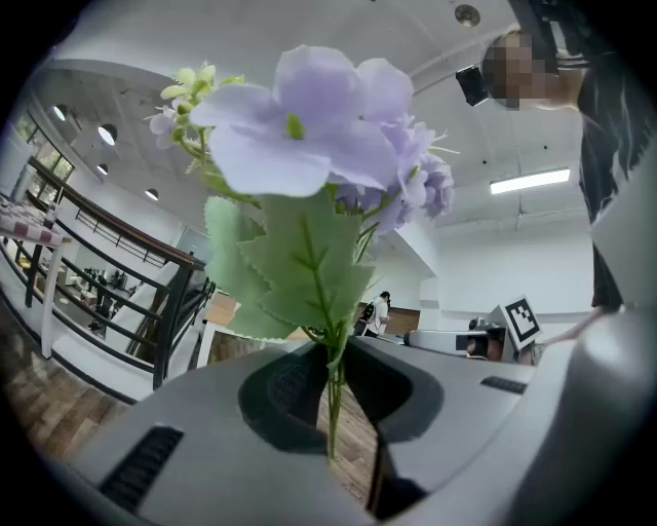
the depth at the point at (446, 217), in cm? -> 298.8
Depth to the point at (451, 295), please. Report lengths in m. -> 2.587
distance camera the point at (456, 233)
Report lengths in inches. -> 114.9
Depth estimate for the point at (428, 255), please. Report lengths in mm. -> 2536
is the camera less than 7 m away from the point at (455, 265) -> Yes
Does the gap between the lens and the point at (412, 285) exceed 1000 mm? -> Yes
